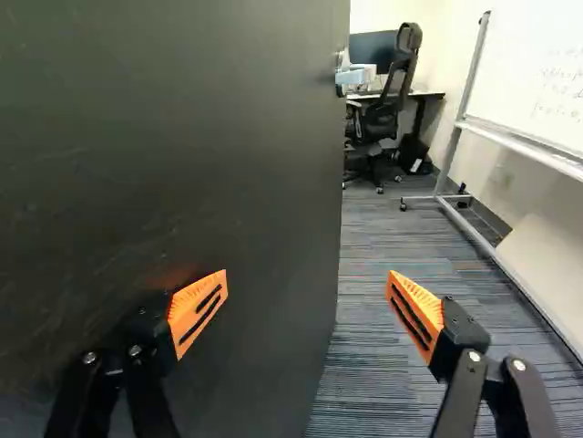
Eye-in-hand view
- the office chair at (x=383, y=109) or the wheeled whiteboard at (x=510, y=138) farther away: The office chair.
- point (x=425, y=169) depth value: 7.8 feet.
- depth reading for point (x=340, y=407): 2.6 feet.
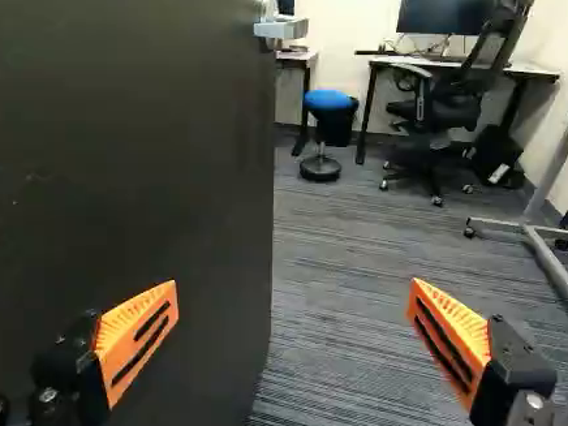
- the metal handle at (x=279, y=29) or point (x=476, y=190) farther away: Point (x=476, y=190).
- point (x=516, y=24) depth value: 5.2 feet.
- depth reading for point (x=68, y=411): 0.3 feet.
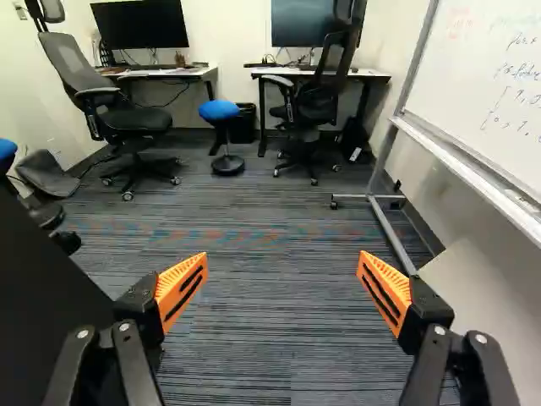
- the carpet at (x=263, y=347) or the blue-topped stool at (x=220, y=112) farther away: The blue-topped stool.
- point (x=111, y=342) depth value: 0.3 feet.
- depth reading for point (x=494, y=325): 2.3 feet.
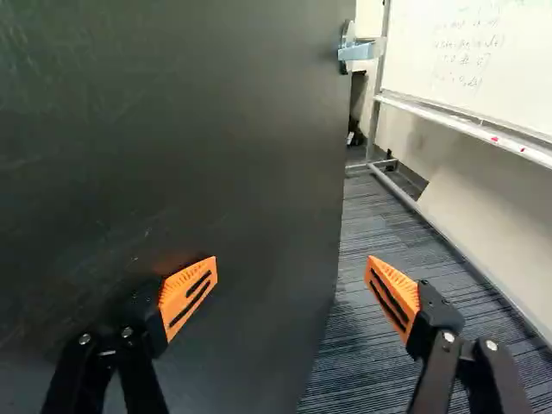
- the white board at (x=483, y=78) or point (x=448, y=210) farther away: Point (x=448, y=210).
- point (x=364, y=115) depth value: 8.0 feet.
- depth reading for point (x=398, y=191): 5.0 feet.
